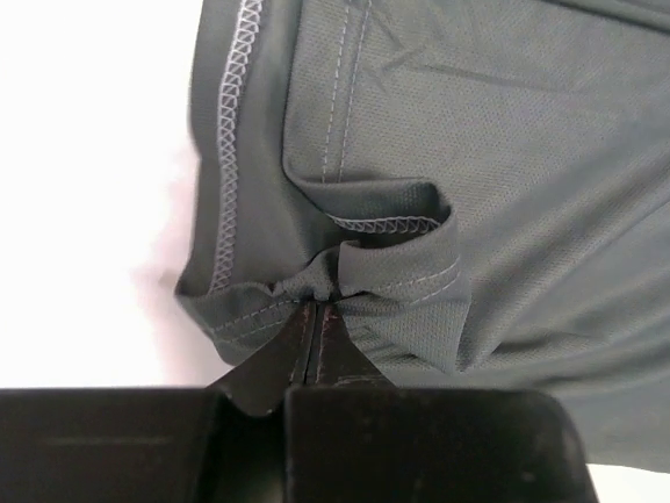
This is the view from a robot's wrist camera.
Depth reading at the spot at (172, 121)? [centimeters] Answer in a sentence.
The range from the camera to the spot at (172, 121) is 14.9cm.
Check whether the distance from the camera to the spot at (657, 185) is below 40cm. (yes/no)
Yes
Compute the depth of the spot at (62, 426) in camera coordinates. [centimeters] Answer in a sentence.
As far as I can tell, the spot at (62, 426) is 3.3cm from the camera.
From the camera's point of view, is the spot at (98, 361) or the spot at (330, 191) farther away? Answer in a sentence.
Of the spot at (330, 191) and the spot at (98, 361), the one farther from the camera is the spot at (98, 361).
